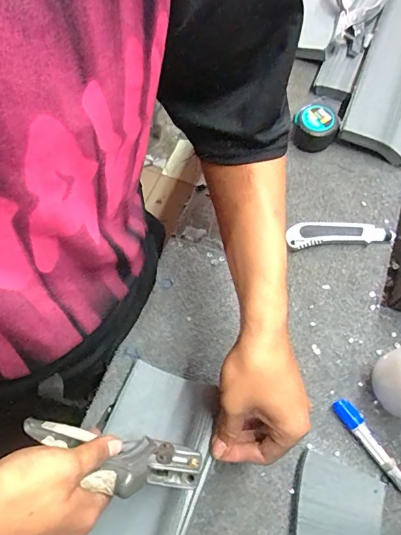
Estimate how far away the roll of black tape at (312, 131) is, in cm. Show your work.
Edge pixels: (315, 103), (315, 152)
True span across the line of sight ≈ 7.3 cm
Span in the image = 152 − 103 = 49 px
Focal length ≈ 420 px
Distance = focal length × true span / span in the image = 420 × 7.3 / 49 = 62.6 cm
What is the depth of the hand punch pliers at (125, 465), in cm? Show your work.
Edge pixels: (24, 432), (202, 461)
True span across the line of sight ≈ 16.3 cm
Span in the image = √((202 − 24)² + (461 − 432)²) = 180 px
Distance = focal length × true span / span in the image = 420 × 16.3 / 180 = 38.0 cm
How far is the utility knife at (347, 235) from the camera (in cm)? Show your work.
Edge pixels: (286, 242), (395, 233)
True span across the line of sight ≈ 14.7 cm
Span in the image = √((395 − 286)² + (242 − 233)²) = 109 px
Distance = focal length × true span / span in the image = 420 × 14.7 / 109 = 56.6 cm
